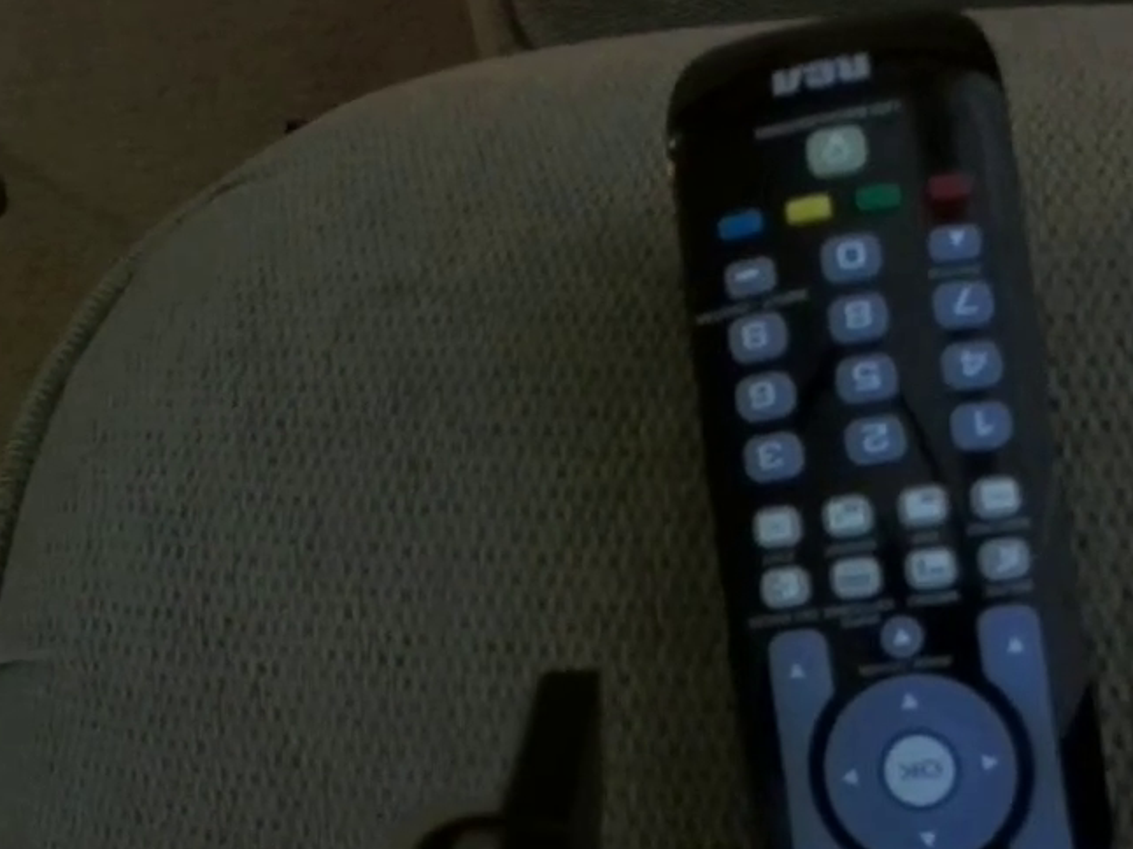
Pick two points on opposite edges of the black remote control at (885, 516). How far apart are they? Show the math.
Physical size ≈ 4.7 cm
Opposite edges: (717, 543), (1057, 490)
Size in pixels = √((1057 - 717)² + (543 - 490)²) = 344 px
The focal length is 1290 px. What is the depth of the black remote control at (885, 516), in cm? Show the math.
Depth = focal length · physical size / size in pixels = 1290 · 4.7 / 344 = 17.6 cm
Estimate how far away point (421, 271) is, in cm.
23.4
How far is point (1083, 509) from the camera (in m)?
0.198
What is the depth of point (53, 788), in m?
0.233
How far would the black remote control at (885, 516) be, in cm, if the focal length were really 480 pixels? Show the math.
Depth = focal length · physical size / size in pixels = 480 · 4.7 / 344 = 6.6 cm
